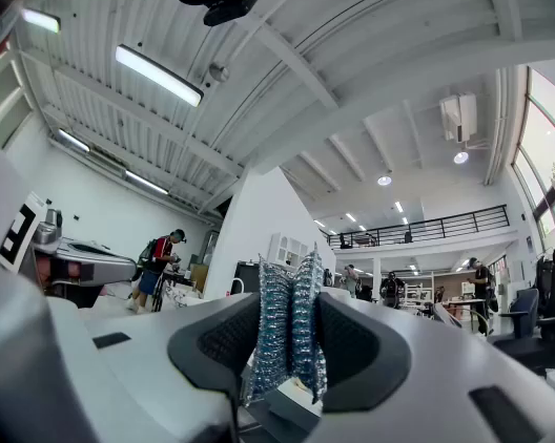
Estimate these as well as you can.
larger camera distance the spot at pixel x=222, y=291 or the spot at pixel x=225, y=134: spot at pixel x=225, y=134
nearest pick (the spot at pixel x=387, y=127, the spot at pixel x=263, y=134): spot at pixel x=263, y=134
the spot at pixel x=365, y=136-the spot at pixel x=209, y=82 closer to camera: spot at pixel x=209, y=82
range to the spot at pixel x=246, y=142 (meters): 2.16
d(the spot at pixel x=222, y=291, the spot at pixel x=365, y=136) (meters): 6.38
